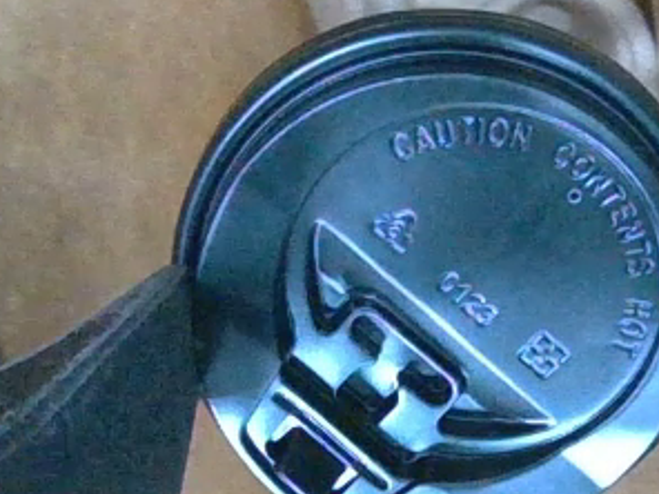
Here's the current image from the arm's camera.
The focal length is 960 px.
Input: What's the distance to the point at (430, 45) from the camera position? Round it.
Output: 13 centimetres
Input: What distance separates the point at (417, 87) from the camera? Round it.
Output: 13 centimetres
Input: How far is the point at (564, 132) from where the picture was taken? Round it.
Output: 13 centimetres
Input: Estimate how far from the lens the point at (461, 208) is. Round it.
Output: 14 centimetres
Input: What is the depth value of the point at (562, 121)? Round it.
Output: 13 centimetres
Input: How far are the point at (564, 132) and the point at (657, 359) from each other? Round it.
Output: 4 centimetres
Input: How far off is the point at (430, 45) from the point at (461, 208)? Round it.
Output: 2 centimetres
